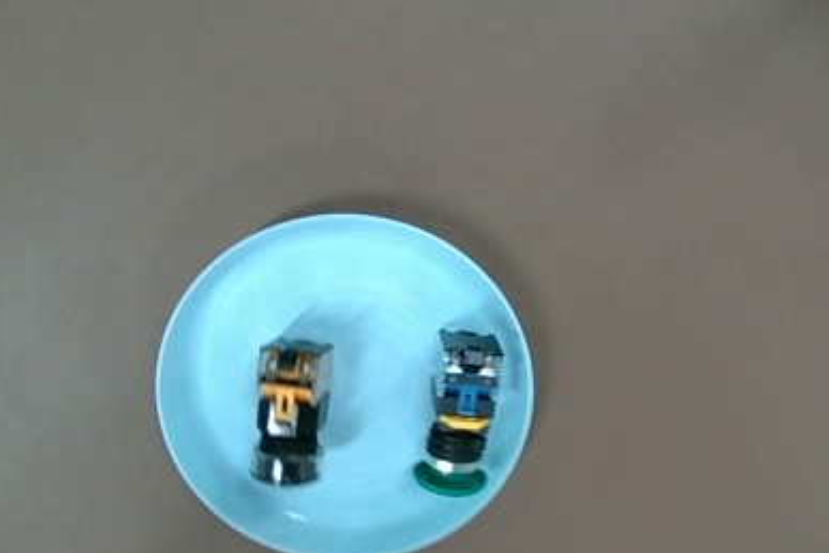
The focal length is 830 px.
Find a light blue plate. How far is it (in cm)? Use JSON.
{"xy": [369, 286], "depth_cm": 41.7}
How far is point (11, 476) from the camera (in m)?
0.425
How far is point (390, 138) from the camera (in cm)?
40.1
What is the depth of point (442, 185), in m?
0.410
